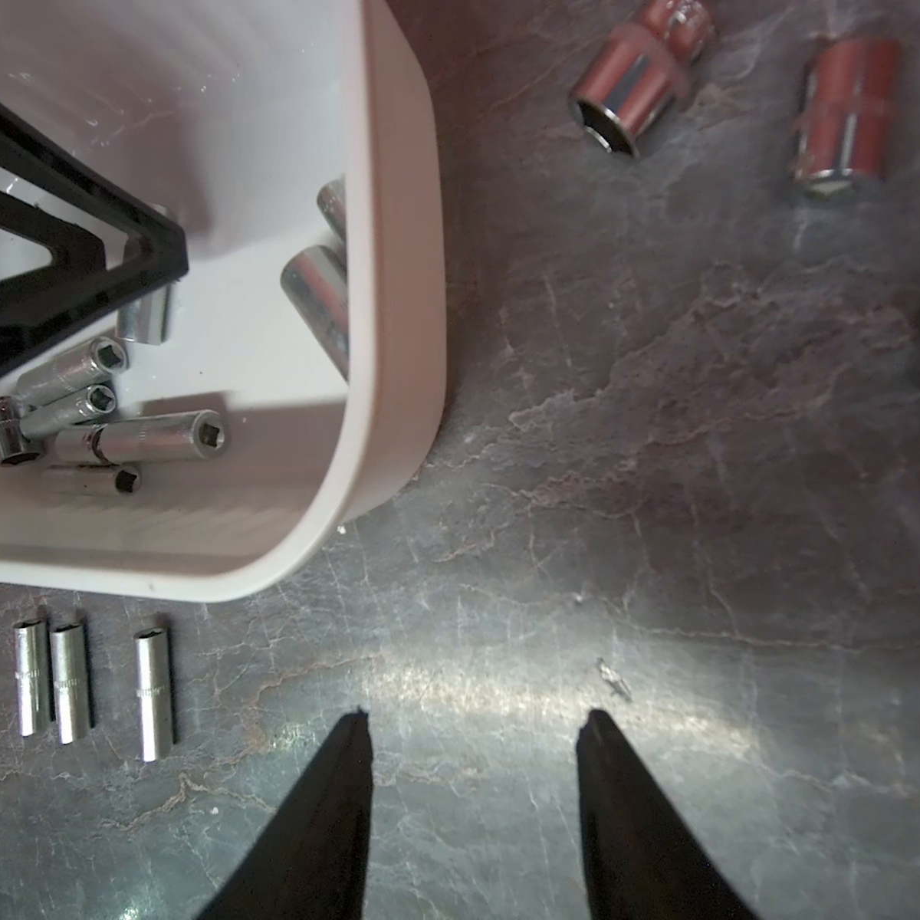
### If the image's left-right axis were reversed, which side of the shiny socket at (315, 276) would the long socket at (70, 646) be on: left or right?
right

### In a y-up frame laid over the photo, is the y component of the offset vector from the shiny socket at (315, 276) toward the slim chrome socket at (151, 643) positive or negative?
negative

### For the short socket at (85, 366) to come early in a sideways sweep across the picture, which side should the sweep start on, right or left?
left

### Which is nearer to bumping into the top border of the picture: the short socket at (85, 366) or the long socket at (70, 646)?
the short socket

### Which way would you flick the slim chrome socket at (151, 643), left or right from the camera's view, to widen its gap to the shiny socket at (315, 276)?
left

